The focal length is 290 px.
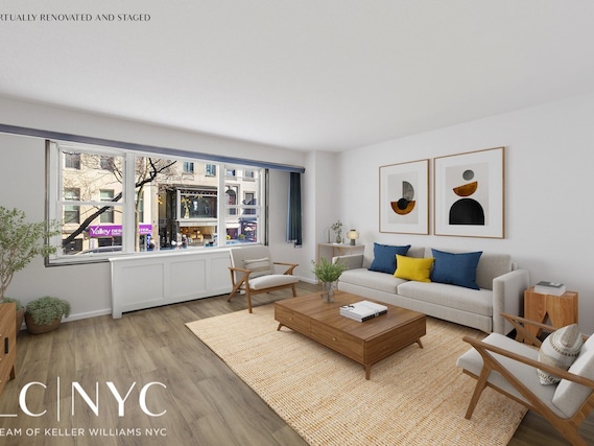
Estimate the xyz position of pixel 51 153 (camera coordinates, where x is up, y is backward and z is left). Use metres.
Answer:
(0.88, -3.80, 3.07)

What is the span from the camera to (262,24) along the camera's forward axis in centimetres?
200

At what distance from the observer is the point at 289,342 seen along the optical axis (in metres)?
3.07

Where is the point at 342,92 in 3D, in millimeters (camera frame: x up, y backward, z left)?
(1380, -3057, -492)

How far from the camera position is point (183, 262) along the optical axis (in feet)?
14.9

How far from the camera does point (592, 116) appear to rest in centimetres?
291

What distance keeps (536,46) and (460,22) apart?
2.50ft

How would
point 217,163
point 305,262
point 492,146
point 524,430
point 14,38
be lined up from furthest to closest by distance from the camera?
point 305,262 → point 217,163 → point 492,146 → point 14,38 → point 524,430

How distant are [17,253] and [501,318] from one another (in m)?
5.26

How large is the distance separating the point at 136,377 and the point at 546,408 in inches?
113

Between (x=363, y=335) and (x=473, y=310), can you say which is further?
(x=473, y=310)

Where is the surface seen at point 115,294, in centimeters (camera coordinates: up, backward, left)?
(-94, -394, 238)

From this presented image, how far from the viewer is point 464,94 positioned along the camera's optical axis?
3035mm

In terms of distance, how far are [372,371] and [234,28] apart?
2875 mm

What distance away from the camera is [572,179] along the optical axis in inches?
120

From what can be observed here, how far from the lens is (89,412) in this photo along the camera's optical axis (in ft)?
6.77

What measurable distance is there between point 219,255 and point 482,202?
4034 millimetres

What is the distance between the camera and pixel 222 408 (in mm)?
2071

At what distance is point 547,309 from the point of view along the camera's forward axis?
273 centimetres

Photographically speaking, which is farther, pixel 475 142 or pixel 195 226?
pixel 195 226

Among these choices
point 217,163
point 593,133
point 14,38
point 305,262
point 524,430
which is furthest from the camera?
point 305,262

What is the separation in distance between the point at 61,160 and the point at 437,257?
515 cm
